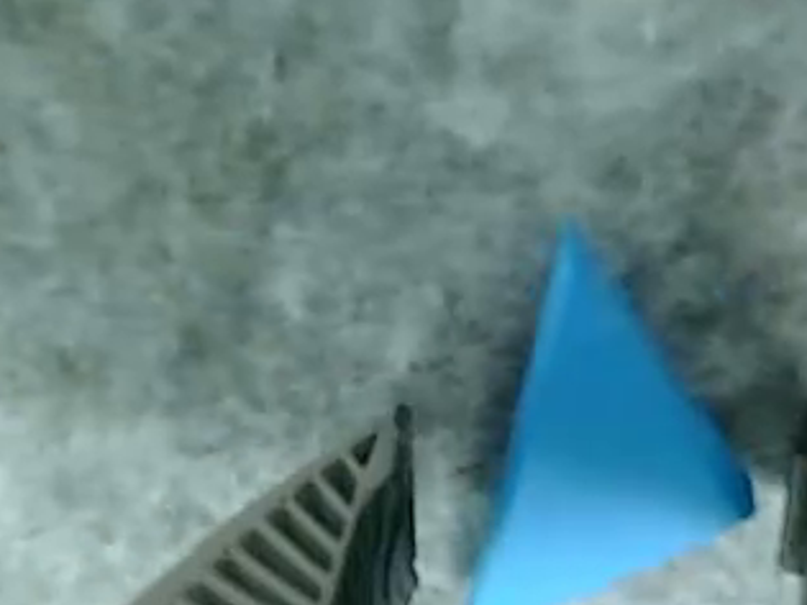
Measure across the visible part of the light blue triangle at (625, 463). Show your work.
Actual size ~ 2.6 cm
Endpoints: (512, 434), (755, 497)
Apparent size = sqrt((755 - 512)**2 + (497 - 434)**2) = 251 px
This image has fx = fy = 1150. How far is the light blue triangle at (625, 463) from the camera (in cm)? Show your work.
Distance = focal length * actual size / apparent size = 1150 * 2.6 / 251 = 11.9 cm
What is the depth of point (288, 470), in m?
0.126
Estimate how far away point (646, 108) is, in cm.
10.7
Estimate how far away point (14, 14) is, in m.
0.105
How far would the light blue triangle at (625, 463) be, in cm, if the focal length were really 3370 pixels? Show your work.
Distance = focal length * actual size / apparent size = 3370 * 2.6 / 251 = 34.9 cm
